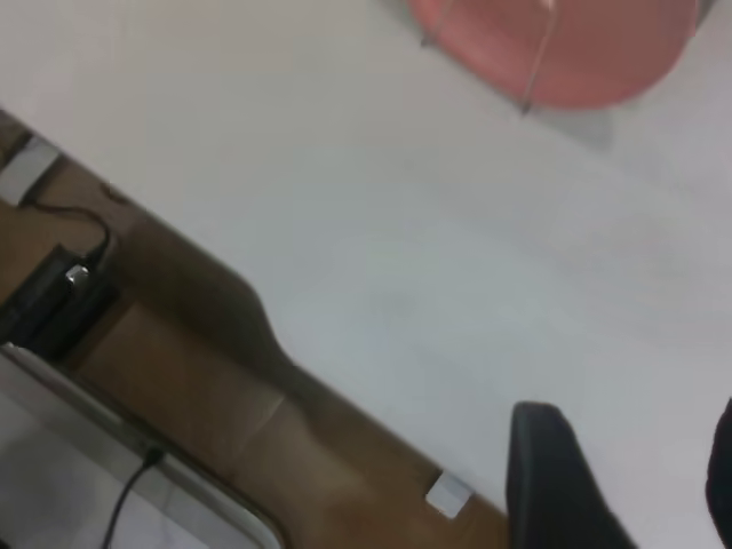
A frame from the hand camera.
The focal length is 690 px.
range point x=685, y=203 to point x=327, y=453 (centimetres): 92
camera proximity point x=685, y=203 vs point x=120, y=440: point x=685, y=203
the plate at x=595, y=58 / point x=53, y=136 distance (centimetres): 35
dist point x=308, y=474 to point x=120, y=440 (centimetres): 56
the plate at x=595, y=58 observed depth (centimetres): 44
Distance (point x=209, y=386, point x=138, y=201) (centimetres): 89
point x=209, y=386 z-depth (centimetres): 129
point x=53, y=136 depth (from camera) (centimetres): 45
